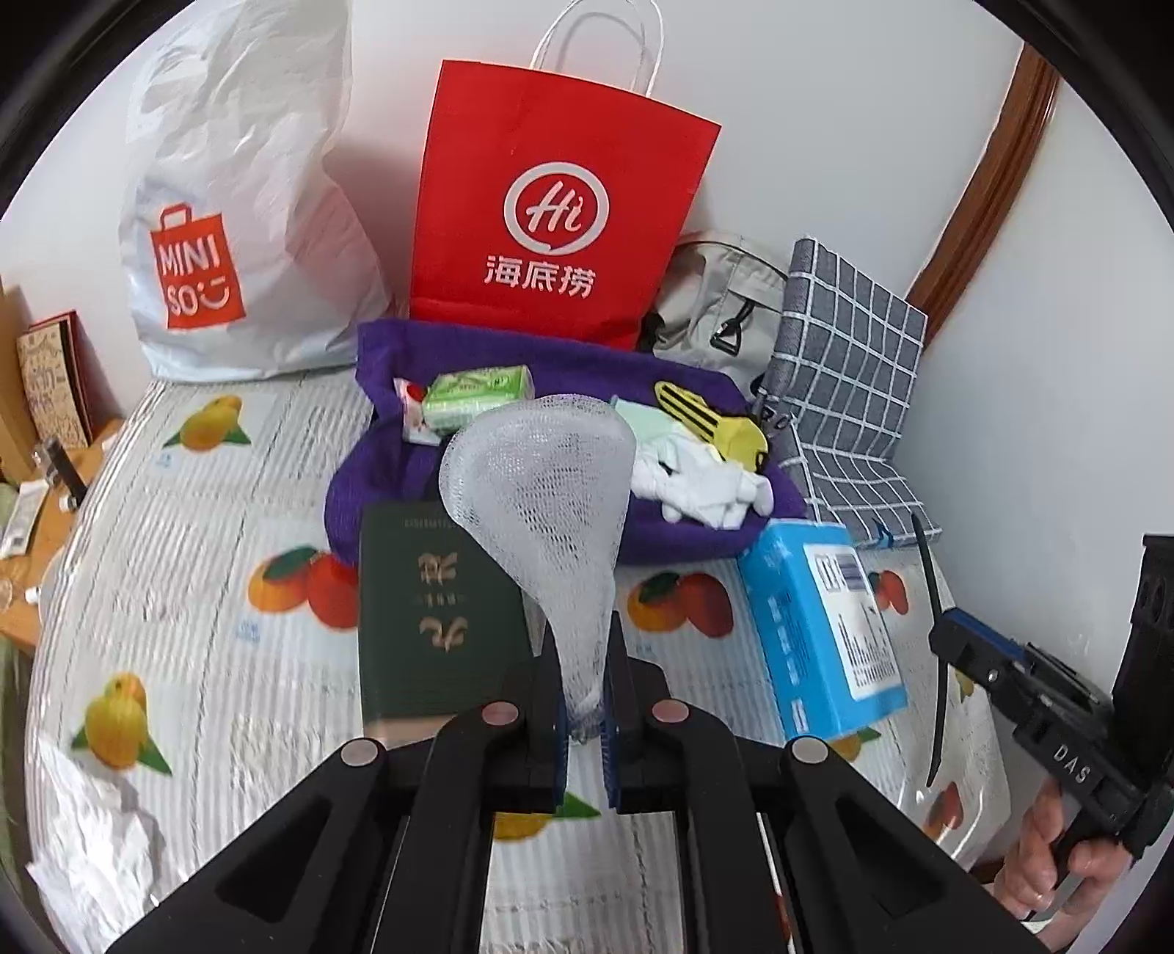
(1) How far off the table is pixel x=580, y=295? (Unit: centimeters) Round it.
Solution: 8 cm
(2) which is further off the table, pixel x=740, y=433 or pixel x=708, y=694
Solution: pixel x=740, y=433
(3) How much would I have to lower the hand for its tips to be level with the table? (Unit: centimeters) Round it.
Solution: 13 cm
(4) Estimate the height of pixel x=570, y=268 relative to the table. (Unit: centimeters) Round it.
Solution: 10 cm
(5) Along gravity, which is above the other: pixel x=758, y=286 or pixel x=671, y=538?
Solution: pixel x=758, y=286
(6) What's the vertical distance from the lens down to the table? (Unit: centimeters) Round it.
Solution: 25 cm
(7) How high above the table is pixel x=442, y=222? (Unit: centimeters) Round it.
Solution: 13 cm
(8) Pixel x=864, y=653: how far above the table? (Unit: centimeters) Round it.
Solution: 6 cm
